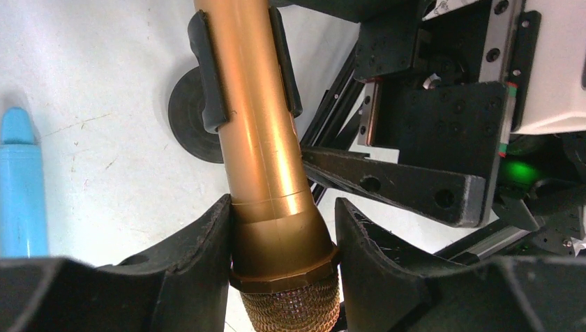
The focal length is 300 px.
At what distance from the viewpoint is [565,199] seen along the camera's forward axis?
192 millimetres

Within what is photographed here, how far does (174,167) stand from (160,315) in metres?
0.30

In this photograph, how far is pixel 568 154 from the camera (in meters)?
0.16

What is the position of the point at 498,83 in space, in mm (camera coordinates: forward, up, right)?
(118, 33, 82)

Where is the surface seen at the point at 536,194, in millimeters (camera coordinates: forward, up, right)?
(203, -19, 167)

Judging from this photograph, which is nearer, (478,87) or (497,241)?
(478,87)

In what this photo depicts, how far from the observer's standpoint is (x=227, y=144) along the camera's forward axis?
0.12 meters

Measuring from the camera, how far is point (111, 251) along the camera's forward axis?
31.7cm

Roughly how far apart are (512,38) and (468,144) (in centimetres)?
4.7

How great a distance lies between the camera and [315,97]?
0.37 meters

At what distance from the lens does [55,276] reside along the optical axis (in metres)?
0.03

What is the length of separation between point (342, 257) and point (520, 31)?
11.9 cm

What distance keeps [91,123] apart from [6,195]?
0.10 metres

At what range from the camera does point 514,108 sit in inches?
4.87

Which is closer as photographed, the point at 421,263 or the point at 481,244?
the point at 421,263

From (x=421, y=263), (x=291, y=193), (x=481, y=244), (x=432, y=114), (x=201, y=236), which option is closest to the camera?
(x=421, y=263)

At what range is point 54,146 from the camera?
0.30 m

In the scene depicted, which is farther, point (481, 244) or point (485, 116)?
point (481, 244)

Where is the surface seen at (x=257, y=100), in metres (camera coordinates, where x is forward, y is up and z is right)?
(0.117, 0.025, -0.014)

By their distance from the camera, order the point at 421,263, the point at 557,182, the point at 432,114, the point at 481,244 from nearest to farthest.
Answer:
the point at 421,263, the point at 432,114, the point at 557,182, the point at 481,244

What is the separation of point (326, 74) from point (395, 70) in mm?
215

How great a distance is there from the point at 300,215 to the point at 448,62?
0.11 m

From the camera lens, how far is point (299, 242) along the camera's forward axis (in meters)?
0.12
